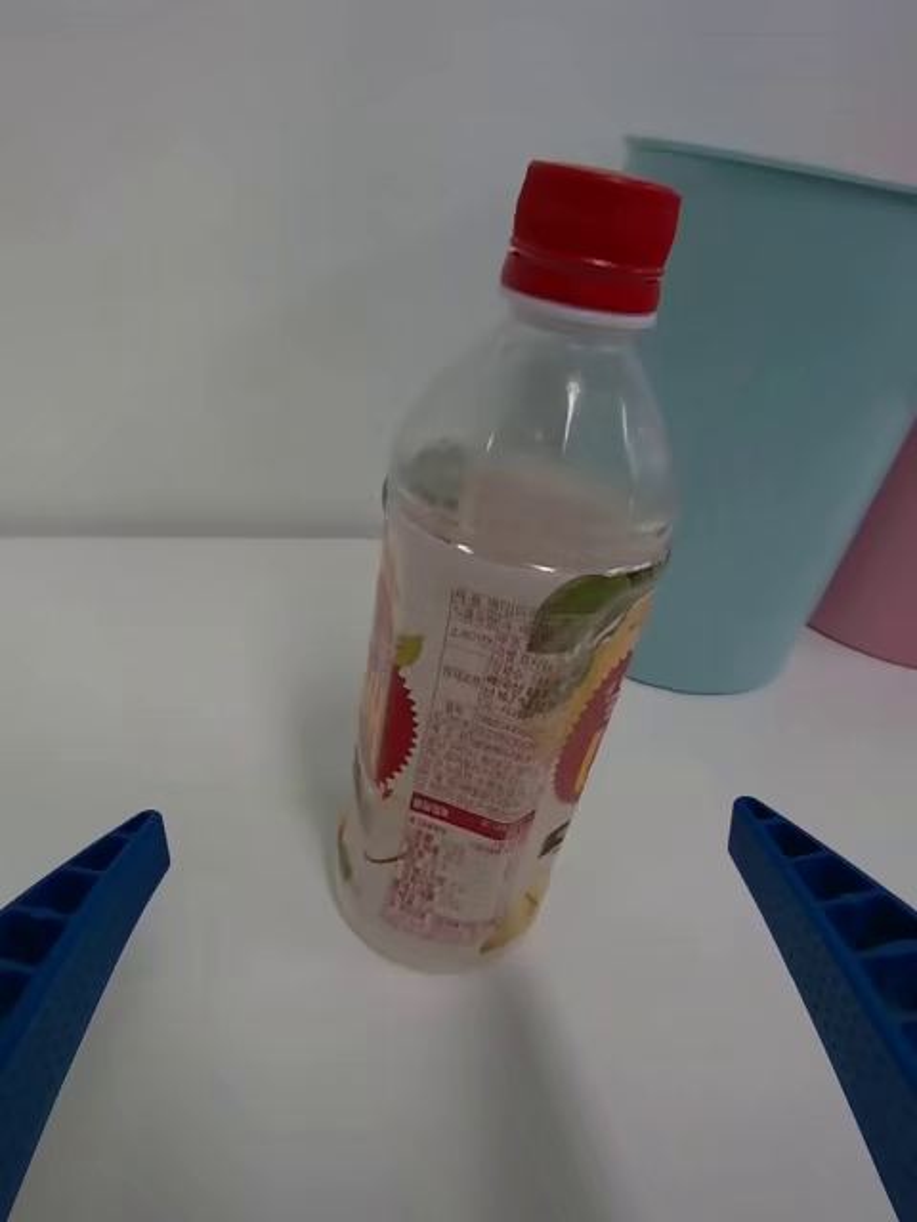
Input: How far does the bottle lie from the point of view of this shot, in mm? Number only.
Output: 158
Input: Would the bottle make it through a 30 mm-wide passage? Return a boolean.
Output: False
